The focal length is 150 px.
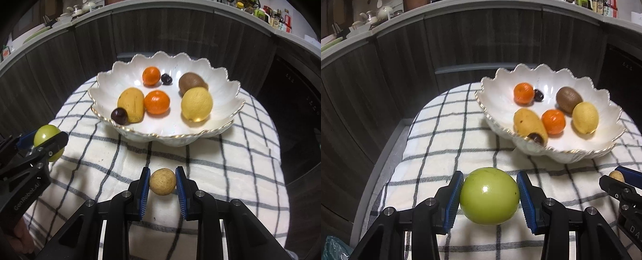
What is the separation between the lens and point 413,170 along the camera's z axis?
218 mm

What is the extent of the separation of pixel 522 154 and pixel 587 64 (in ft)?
2.69

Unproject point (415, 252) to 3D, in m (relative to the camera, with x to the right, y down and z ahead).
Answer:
(-0.027, 0.047, 0.038)

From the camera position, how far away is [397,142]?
979 mm

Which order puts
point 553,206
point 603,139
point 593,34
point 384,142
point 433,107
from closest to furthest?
point 553,206 → point 603,139 → point 433,107 → point 593,34 → point 384,142

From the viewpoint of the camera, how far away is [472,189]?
0.313 ft

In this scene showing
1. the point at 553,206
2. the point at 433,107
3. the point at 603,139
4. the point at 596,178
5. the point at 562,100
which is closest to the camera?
the point at 553,206

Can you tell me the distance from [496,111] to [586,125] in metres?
0.17

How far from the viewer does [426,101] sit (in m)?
0.93

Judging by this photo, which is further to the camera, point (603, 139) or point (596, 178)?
point (603, 139)

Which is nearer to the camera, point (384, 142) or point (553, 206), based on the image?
point (553, 206)

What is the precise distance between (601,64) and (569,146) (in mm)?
788

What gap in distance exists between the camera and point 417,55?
70.6 cm

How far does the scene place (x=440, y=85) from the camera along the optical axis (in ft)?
2.77

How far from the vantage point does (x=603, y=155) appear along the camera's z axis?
19.8cm

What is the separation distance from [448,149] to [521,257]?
0.20 m

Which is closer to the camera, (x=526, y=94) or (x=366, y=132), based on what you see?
(x=526, y=94)

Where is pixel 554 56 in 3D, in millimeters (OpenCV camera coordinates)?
(388, -411, 656)

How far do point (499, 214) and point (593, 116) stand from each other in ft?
0.75

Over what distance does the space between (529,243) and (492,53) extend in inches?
30.91

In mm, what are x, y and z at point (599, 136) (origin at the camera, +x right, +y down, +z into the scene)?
(219, 9, 208)

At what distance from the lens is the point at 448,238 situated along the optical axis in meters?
0.14

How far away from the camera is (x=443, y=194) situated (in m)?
0.08
